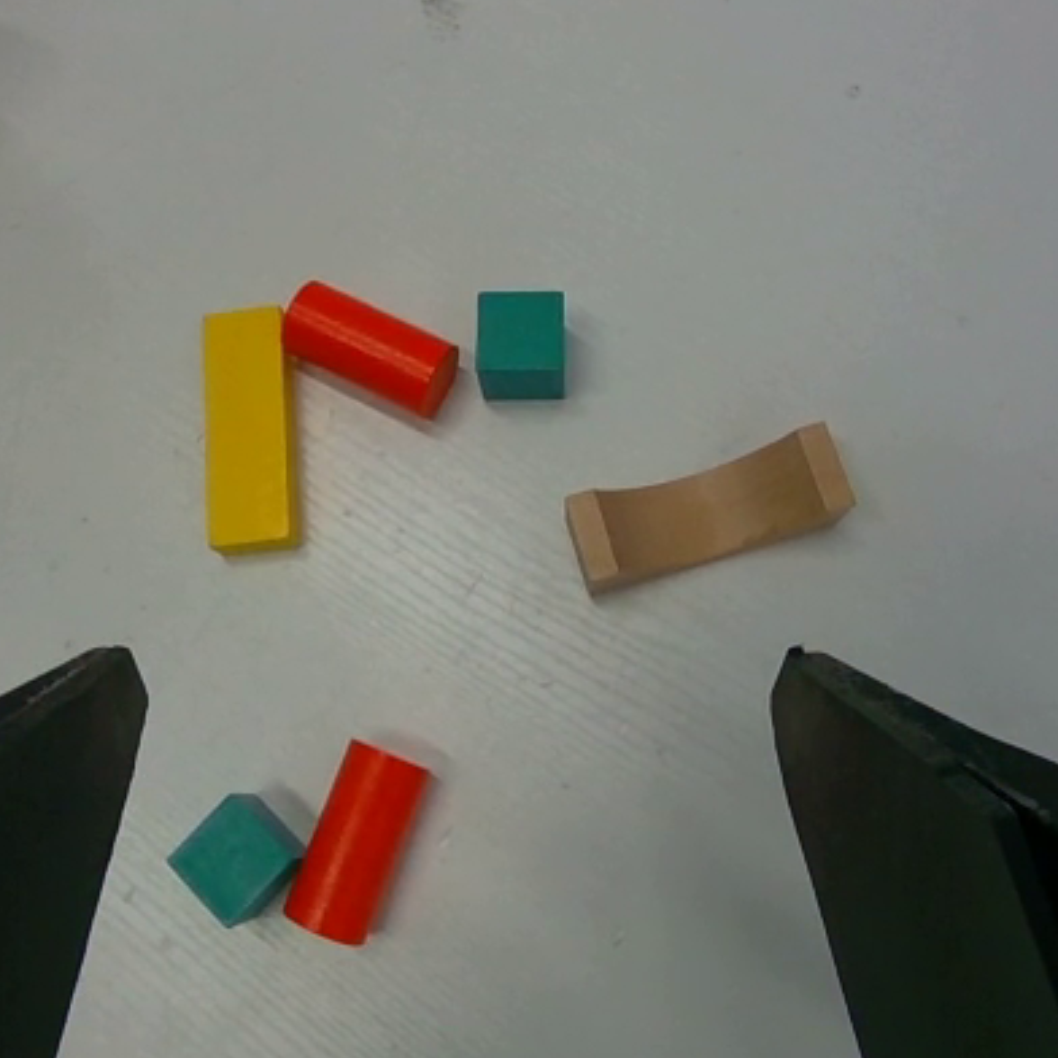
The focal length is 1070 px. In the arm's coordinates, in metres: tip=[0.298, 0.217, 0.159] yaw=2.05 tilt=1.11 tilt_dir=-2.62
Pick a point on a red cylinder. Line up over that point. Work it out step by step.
Red cylinder: at (341, 881)
Spot straight below the gripper: (511, 740)
Offset right in the picture ≈ -0.044 m
Offset up in the picture ≈ -0.037 m
Picture right, in the arm's axes = (cos(yaw), sin(yaw)) = (cos(2.05), sin(2.05)) = (-0.461, 0.887)
Picture up, in the arm's axes = (-sin(yaw), cos(yaw)) = (-0.887, -0.461)
Move = offset right × picture right + offset up × picture up = -0.044 × (-0.461, 0.887) + (-0.037) × (-0.887, -0.461) = (0.053, -0.022) m
Goal = tip + move = (0.298, 0.217) + (0.053, -0.022) = (0.351, 0.195) m
Distance to move = √(0.053² + (-0.022)²) = 0.057 m
Lined up already (within 0.02 m)? 0.057 ≥ 0.02, so no
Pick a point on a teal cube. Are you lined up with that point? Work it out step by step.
Teal cube: at (238, 854)
Spot straight below the gripper: (511, 740)
Offset right in the picture ≈ -0.071 m
Offset up in the picture ≈ -0.030 m
Picture right, in the arm's axes = (cos(yaw), sin(yaw)) = (cos(2.05), sin(2.05)) = (-0.461, 0.887)
Picture up, in the arm's axes = (-sin(yaw), cos(yaw)) = (-0.887, -0.461)
Move = offset right × picture right + offset up × picture up = -0.071 × (-0.461, 0.887) + (-0.030) × (-0.887, -0.461) = (0.059, -0.049) m
Goal = tip + move = (0.298, 0.217) + (0.059, -0.049) = (0.357, 0.168) m
Distance to move = √(0.059² + (-0.049)²) = 0.077 m
Lined up (within 0.02 m)? 0.077 ≥ 0.02, so no
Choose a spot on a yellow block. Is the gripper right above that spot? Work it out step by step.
Yellow block: at (252, 422)
Spot straight below the gripper: (511, 740)
Offset right in the picture ≈ -0.075 m
Offset up in the picture ≈ 0.093 m
Picture right, in the arm's axes = (cos(yaw), sin(yaw)) = (cos(2.05), sin(2.05)) = (-0.461, 0.887)
Picture up, in the arm's axes = (-sin(yaw), cos(yaw)) = (-0.887, -0.461)
Move = offset right × picture right + offset up × picture up = -0.075 × (-0.461, 0.887) + 0.093 × (-0.887, -0.461) = (-0.048, -0.109) m
Goal = tip + move = (0.298, 0.217) + (-0.048, -0.109) = (0.250, 0.108) m
Distance to move = √((-0.048)² + (-0.109)²) = 0.119 m
Lined up (within 0.02 m)? 0.119 ≥ 0.02, so no
